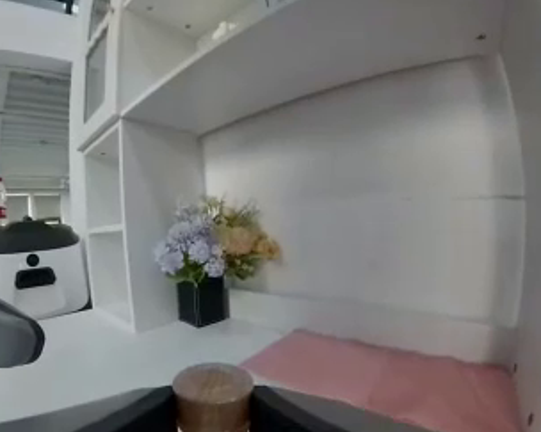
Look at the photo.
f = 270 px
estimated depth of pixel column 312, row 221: 0.513 m
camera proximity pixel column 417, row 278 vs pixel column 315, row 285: Pixel column 417, row 278
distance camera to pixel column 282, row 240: 0.549 m
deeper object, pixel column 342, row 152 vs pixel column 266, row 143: Pixel column 266, row 143
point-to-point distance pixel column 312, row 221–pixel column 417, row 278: 0.208 m
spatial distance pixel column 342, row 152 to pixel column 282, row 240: 0.205 m
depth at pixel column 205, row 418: 0.073 m
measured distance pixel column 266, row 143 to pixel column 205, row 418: 0.550 m
